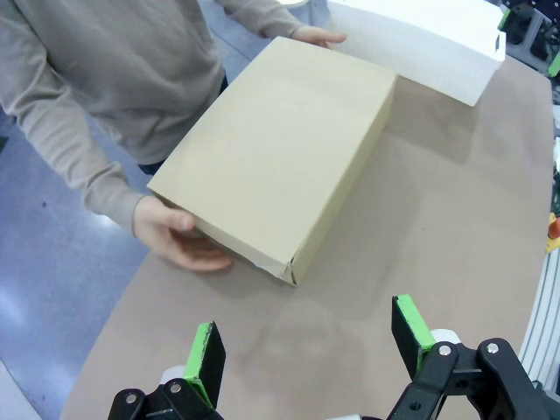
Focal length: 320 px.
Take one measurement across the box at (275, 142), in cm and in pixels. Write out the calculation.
Actual size ≈ 22.7 cm
Edges: (211, 107), (352, 185)
Apparent size = sqrt((352 - 211)^2 + (185 - 107)^2) = 161 px
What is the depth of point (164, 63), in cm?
49.3
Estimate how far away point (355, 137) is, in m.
0.388
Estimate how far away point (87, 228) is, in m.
1.590
